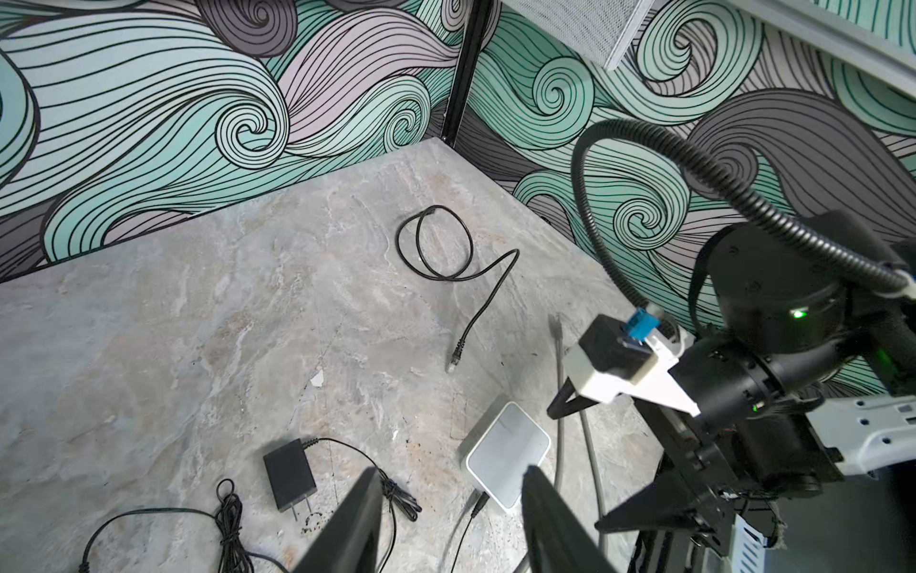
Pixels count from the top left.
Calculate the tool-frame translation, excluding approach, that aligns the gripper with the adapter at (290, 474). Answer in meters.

Left by 0.153 m, down by 0.197 m

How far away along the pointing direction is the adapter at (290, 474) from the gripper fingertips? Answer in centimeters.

14.6 cm

